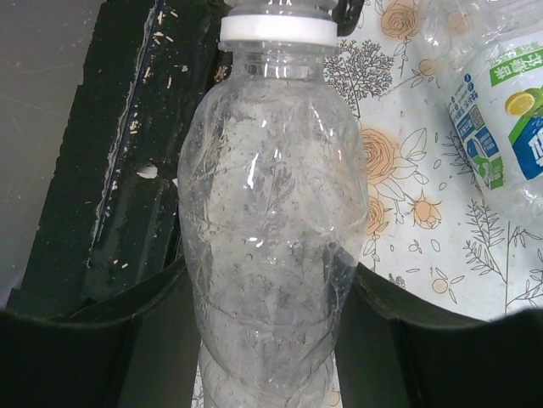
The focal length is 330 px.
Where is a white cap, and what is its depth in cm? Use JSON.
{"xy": [243, 27], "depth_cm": 8.1}
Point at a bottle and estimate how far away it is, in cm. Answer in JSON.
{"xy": [272, 178], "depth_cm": 7.9}
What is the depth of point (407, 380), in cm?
6.1
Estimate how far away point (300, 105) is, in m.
0.081
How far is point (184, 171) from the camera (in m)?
0.091
